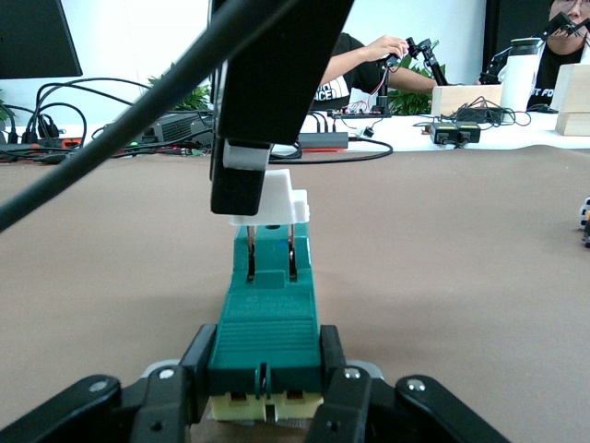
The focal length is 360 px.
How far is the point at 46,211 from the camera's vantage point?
39.1 centimetres

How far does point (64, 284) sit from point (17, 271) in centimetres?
5.2

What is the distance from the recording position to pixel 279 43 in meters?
0.110

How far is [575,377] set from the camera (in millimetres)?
159

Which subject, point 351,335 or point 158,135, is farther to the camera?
point 158,135

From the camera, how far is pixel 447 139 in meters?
0.722

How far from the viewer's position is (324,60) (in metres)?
0.115

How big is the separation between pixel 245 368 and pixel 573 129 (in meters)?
0.945

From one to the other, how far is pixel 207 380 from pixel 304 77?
0.115 m

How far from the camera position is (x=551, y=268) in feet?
0.809

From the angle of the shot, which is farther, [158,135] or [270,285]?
[158,135]

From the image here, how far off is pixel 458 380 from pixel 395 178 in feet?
1.129

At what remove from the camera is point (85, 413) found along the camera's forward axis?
0.317 ft

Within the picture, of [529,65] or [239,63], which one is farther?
[529,65]

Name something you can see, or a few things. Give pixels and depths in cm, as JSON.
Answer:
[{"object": "white sliding block", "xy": [276, 198], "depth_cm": 18.5}]

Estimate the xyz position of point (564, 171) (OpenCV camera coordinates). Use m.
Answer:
(0.360, -0.073, 0.477)

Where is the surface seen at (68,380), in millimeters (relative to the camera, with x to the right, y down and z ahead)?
(-108, 73, 166)

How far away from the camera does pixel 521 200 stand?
0.375 meters
